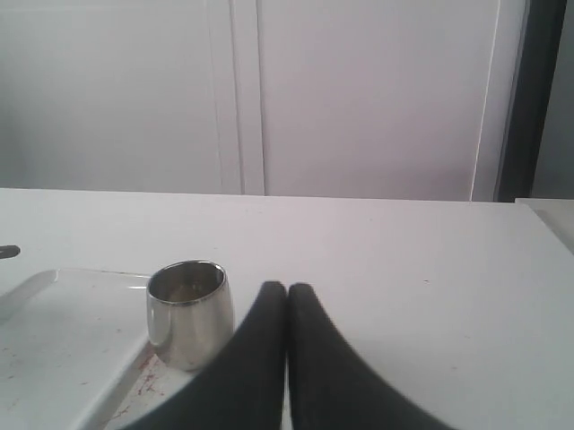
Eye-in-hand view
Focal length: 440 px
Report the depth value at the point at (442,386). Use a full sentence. In this image, the depth of the point at (442,386) is roughly 377 millimetres.
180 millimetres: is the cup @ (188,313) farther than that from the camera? Yep.
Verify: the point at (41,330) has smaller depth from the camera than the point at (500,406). Nope.
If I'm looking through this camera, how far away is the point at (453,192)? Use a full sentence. The depth of the point at (453,192) is 1051 millimetres.
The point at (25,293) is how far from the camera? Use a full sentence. Looking through the camera, the point at (25,293) is about 519 millimetres away.
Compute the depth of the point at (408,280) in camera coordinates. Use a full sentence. The z-distance from the camera to the point at (408,280) is 532 millimetres.
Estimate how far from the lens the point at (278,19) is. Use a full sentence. The scene depth at the point at (278,19) is 972 millimetres.
